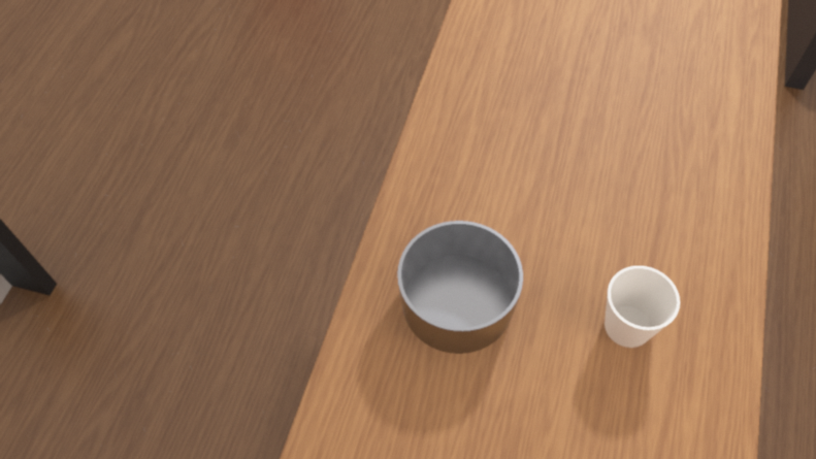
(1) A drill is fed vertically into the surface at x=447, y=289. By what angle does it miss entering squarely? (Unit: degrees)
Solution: about 0°
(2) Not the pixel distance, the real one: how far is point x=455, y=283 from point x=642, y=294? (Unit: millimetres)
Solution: about 234 millimetres
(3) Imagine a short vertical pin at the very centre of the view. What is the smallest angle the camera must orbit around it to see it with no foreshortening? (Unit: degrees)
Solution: about 58°
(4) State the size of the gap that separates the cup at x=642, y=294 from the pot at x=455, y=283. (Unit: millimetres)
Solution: about 100 millimetres
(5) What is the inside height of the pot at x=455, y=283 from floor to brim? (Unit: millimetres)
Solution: about 71 millimetres
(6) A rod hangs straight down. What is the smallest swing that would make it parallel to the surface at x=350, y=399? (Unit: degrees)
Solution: about 90°
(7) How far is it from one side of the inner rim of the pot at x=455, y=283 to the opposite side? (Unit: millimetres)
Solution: about 141 millimetres
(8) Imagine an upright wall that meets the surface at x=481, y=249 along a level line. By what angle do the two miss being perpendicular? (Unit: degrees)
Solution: about 86°
